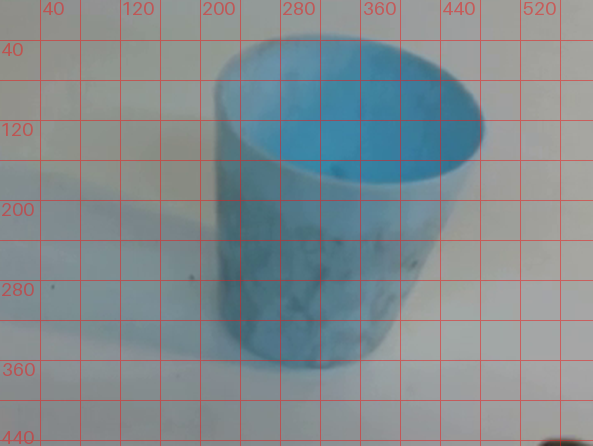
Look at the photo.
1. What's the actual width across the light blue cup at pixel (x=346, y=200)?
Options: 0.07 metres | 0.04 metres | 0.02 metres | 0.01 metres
0.07 metres
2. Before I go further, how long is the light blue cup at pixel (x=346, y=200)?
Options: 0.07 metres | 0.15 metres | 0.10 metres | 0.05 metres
0.10 metres
